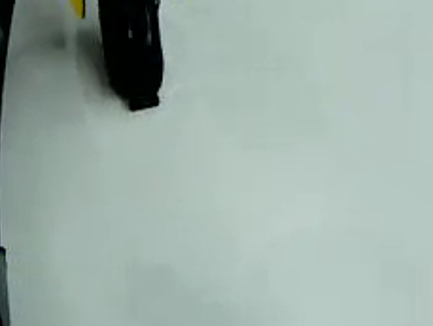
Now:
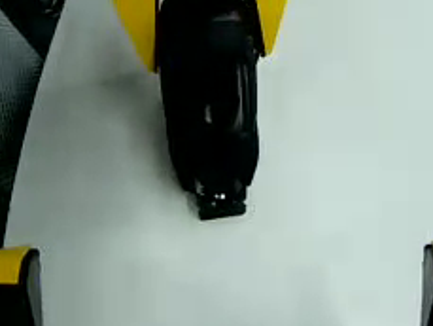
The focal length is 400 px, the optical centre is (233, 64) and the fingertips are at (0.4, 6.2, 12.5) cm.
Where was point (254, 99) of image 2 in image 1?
[162, 24]
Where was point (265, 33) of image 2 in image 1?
out of view
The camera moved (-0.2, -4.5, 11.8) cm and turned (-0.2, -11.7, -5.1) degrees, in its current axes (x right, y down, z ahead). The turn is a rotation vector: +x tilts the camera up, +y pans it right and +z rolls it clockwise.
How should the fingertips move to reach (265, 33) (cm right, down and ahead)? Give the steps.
Same point in image 1: out of view, so can't triangulate
Depth ≈ 19.6 cm
Right of the camera = (x - centre x) * depth / focal length = (265 - 233) * 19.6 / 400 = 1.6 cm
Down from the camera = (y - centre y) * depth / focal length = (33 - 64) * 19.6 / 400 = -1.5 cm
From the fingertips = (right, down, depth) - fingertips = (1.6, -1.5, 19.6) - (0.4, 6.2, 12.5) = (1.2, -7.7, 7.1) cm
Is that point where the fingertips would close? no
